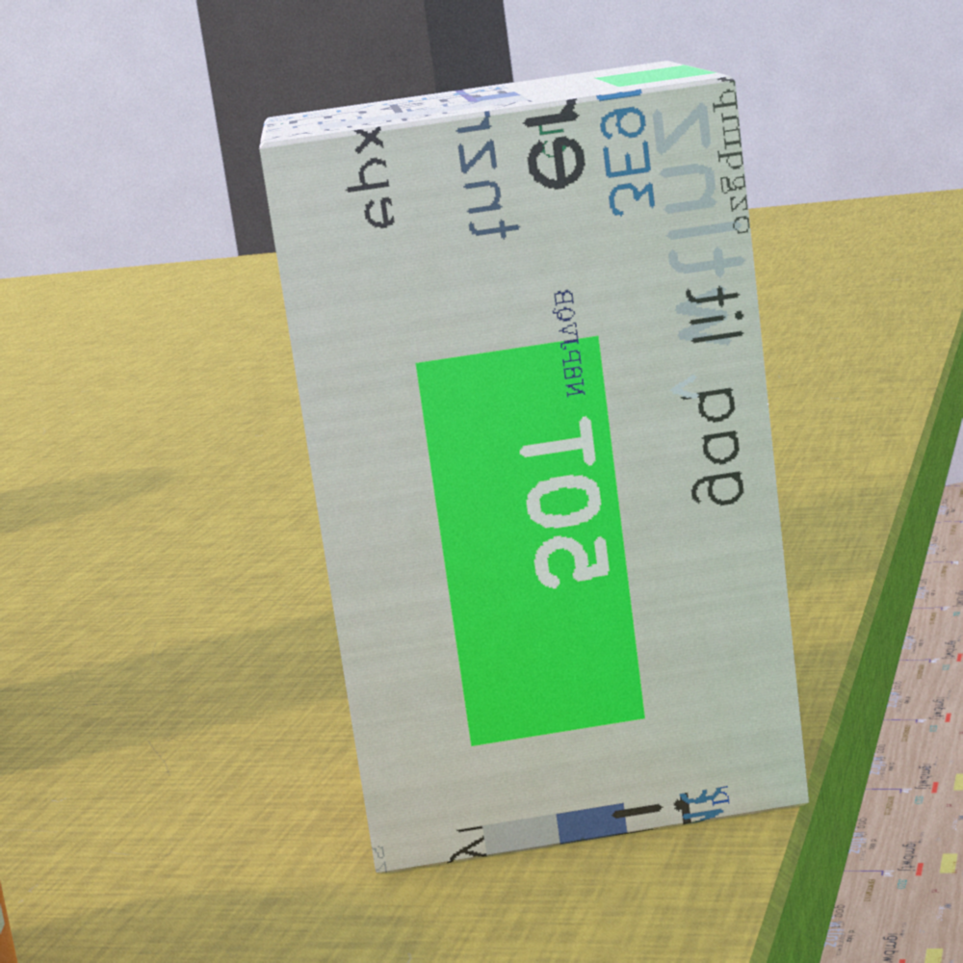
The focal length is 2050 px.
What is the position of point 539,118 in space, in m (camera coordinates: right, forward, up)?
(0.010, 0.341, 0.060)

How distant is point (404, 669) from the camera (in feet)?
1.188

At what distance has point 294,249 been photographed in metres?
0.343

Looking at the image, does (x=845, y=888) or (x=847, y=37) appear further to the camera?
(x=847, y=37)

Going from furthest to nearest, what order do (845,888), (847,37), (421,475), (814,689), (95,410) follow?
(847,37), (845,888), (95,410), (814,689), (421,475)

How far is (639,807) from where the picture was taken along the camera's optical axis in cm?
37.3

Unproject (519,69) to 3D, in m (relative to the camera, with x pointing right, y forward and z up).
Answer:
(0.062, 3.322, 0.666)

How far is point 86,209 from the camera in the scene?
3182 millimetres

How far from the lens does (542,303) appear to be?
349 millimetres

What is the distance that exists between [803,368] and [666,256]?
0.387m

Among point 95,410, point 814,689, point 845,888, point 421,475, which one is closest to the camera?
point 421,475

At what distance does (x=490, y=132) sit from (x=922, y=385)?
1.206 feet

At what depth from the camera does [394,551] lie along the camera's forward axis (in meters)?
0.357

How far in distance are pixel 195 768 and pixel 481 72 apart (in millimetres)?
1451

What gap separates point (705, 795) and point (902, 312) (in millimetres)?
460

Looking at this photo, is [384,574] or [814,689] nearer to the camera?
[384,574]

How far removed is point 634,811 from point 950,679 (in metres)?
2.507

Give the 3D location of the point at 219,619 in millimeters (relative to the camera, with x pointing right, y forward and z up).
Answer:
(-68, 534, -36)

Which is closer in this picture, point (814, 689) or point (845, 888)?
point (814, 689)

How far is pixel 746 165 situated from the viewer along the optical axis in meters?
3.462

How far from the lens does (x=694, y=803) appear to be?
1.225 ft

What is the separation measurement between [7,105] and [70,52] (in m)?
0.126

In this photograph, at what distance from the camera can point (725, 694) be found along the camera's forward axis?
0.369 meters
